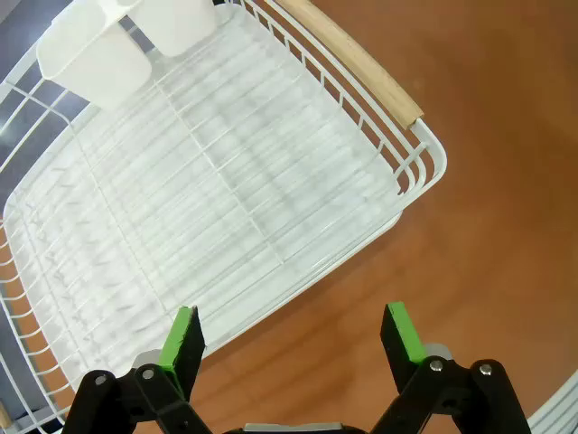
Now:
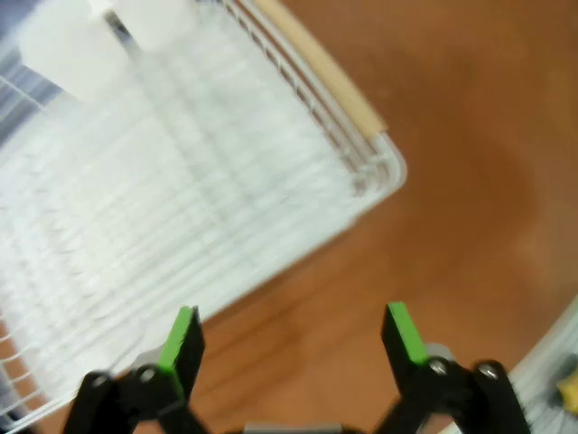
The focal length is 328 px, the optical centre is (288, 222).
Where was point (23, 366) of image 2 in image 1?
[62, 378]
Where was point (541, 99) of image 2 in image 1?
out of view
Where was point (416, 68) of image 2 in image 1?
[452, 54]
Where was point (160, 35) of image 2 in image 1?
[182, 39]
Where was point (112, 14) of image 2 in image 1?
[129, 21]
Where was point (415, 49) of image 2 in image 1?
[448, 34]
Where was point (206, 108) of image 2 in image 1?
[238, 111]
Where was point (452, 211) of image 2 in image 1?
[501, 202]
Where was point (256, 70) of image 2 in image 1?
[286, 68]
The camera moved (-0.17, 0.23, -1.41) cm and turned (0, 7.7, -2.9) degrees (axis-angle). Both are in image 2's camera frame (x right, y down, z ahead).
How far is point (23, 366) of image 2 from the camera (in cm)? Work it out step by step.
Match in image 1: (62, 378)
Lens distortion: too large to triangulate
Estimated depth ≈ 27.9 cm
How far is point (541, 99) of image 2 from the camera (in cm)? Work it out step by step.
Match in image 1: out of view, so can't triangulate
Estimated depth ≈ 33.7 cm
